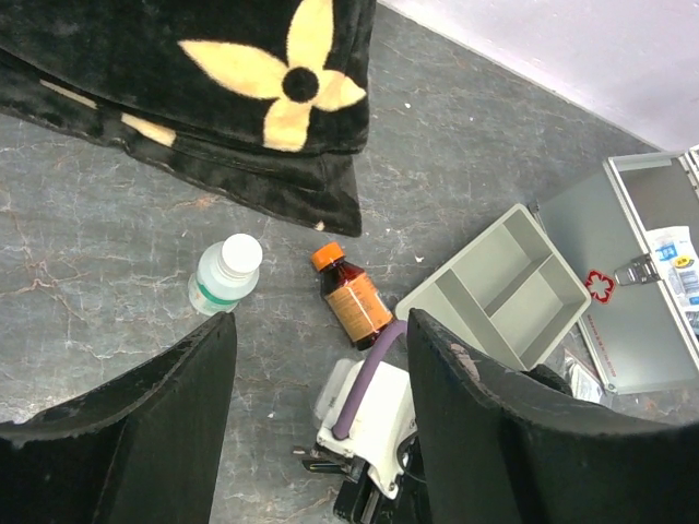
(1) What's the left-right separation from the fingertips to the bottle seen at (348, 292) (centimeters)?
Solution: 2.3 cm right, roughly.
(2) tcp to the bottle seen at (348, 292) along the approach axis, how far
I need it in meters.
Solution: Approximately 0.165 m.
